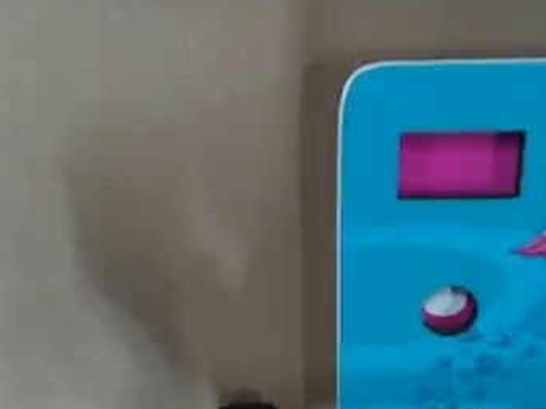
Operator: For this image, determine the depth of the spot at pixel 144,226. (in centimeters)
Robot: It's 14.1 centimeters away.
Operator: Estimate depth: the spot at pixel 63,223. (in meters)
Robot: About 0.142 meters.
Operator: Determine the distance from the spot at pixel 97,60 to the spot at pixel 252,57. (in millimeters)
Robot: ~32 millimeters
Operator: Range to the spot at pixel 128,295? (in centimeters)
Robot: Roughly 14.7 centimeters from the viewpoint.
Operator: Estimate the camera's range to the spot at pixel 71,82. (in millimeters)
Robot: Maybe 133 millimeters.
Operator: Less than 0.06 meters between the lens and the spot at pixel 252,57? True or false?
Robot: False
